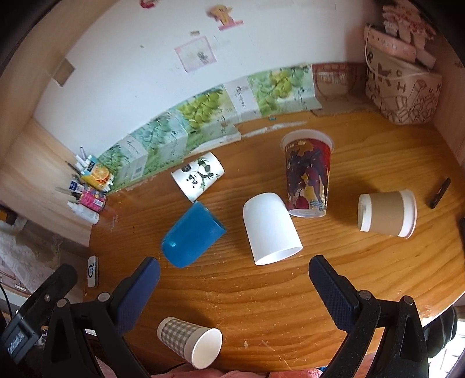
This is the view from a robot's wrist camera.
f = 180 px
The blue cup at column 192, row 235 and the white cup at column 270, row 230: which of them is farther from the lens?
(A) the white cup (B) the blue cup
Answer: B
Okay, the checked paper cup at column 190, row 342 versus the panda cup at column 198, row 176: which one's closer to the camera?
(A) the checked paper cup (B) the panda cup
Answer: A
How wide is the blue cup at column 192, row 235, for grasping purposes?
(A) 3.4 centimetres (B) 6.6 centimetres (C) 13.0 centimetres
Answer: B
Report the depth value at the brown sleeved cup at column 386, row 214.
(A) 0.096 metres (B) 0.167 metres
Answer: B
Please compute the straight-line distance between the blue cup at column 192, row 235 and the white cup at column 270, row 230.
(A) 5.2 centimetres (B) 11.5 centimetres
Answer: B
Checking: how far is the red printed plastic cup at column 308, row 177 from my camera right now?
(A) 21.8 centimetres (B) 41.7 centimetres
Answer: A
